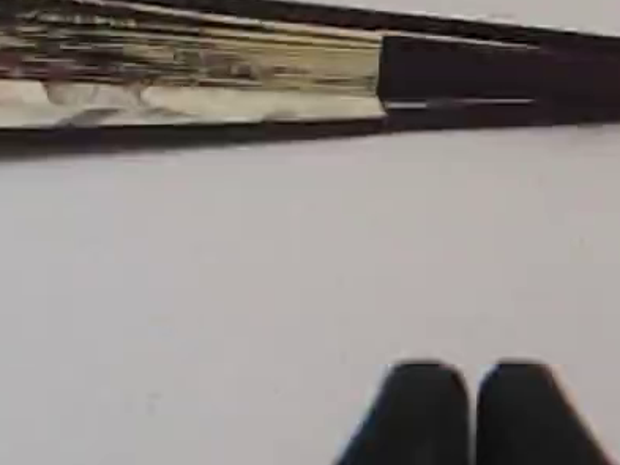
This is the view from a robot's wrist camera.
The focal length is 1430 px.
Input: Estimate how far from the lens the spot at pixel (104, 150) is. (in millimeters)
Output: Estimated at 498 mm.
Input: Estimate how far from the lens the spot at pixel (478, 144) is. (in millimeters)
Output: Estimated at 520 mm.
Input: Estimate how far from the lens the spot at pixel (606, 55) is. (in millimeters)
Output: Estimated at 536 mm.
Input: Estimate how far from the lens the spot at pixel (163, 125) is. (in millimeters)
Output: Estimated at 500 mm.
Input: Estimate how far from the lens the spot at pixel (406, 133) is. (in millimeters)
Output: Estimated at 521 mm.
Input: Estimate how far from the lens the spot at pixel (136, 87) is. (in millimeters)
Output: Estimated at 514 mm.
